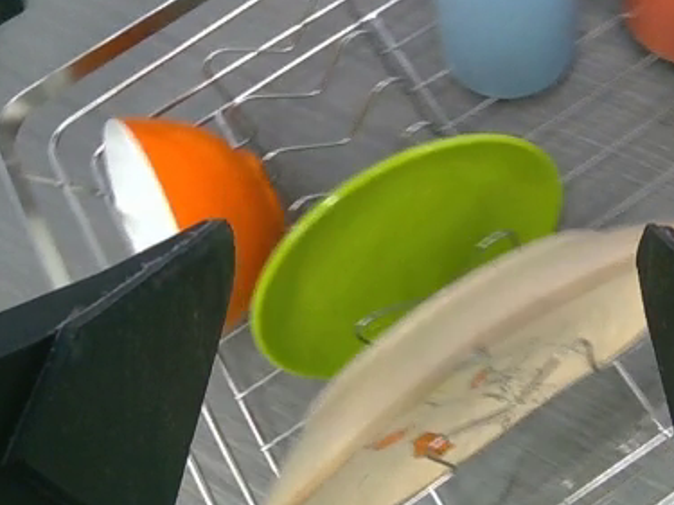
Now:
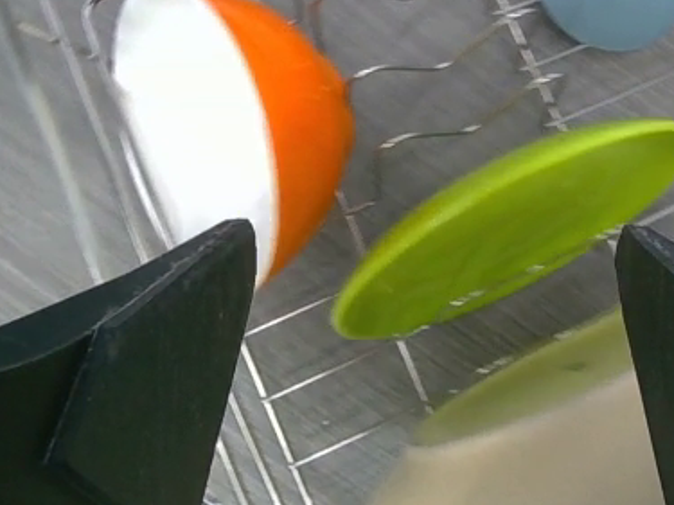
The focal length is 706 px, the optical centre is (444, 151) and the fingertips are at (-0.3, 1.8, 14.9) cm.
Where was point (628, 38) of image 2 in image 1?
[522, 83]
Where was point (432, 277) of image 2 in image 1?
[329, 300]
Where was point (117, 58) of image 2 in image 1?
[115, 191]
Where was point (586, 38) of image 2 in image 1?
[491, 91]
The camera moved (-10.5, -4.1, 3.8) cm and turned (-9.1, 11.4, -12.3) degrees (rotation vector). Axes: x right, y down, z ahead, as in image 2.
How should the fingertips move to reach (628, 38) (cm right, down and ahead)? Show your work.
In image 1: (522, 83)
Lens distortion: small
Corrected for the turn = (522, 83) rotated by (9.1, -11.4, 12.3) degrees = (407, -28)
Shift in x = 407 - 628 = -221 px
Pixels from centre = 407 - 444 = -37 px
Depth = (focal length · move right - pixels from centre · move ahead) / shift = (706 · (-10.5) - (-37) · 3.8) / (-221) = (-7413 - (-140.6)) / (-221) = -7272.4 / (-221) = 32.9 cm
Right of the camera = (x - centre x) · depth / focal length = (628 - 444) · 32.9 / 706 = 8.6 cm
Down from the camera = (y - centre y) · depth / focal length = (38 - 151) · 32.9 / 706 = -5.3 cm
Offset = (right, down, depth) - fingertips = (8.6, -5.3, 32.9) - (-0.3, 1.8, 14.9) = (8.9, -7.1, 18.0) cm
Is that point where the fingertips would close? no
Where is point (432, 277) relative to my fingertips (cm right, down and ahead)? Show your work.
In image 1: (329, 300)
Lens distortion: small
Corrected for the turn = (329, 300) rotated by (9.1, -11.4, 12.3) degrees = (163, 147)
Shift in x = 163 - 432 = -269 px
Pixels from centre = 163 - 444 = -281 px
Depth = (focal length · move right - pixels from centre · move ahead) / shift = (706 · (-10.5) - (-281) · 3.8) / (-269) = (-7413 - (-1067.8)) / (-269) = -6345.2 / (-269) = 23.6 cm
Right of the camera = (x - centre x) · depth / focal length = (432 - 444) · 23.6 / 706 = -0.4 cm
Down from the camera = (y - centre y) · depth / focal length = (277 - 151) · 23.6 / 706 = 4.2 cm
Offset = (right, down, depth) - fingertips = (-0.4, 4.2, 23.6) - (-0.3, 1.8, 14.9) = (-0.1, 2.4, 8.7) cm
Is that point where the fingertips would close? no
